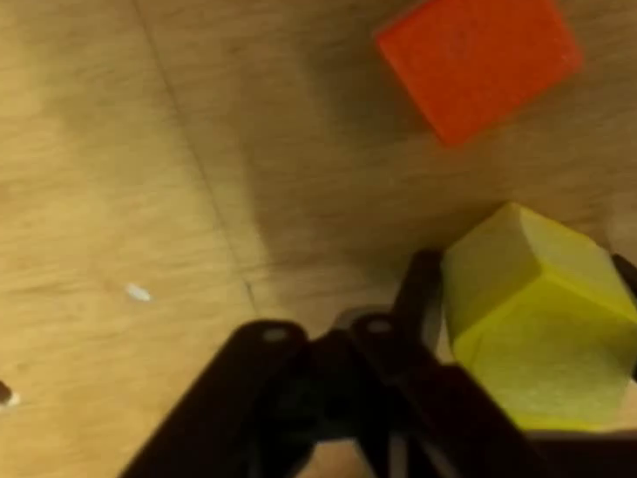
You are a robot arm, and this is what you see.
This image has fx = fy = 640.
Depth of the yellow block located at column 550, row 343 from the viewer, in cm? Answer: approx. 12.3 cm
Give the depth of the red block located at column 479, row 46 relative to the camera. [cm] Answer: approx. 12.0 cm
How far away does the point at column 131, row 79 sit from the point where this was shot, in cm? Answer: approx. 15.0 cm
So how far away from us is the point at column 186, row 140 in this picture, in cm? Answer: approx. 15.5 cm
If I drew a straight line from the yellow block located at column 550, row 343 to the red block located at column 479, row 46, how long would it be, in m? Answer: approx. 0.060 m
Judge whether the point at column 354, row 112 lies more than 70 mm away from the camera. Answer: yes
